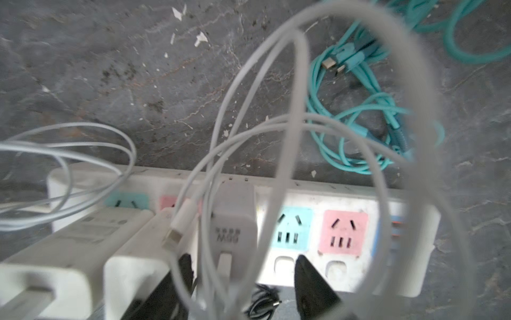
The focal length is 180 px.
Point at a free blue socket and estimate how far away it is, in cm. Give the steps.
Pixel: (290, 230)
Opposite edges: (289, 249), (296, 206)
Size in the image = sqrt((296 - 289)^2 + (249 - 206)^2) = 44 px
Real size ≈ 3.3 cm
Distance from the camera = focal length * real size / size in the image = 180 * 3.3 / 44 = 13.5 cm
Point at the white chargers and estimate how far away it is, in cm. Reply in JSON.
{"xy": [69, 249], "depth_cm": 9.2}
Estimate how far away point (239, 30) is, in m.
0.143
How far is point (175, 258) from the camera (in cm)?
8.6
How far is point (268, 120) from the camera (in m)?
0.153
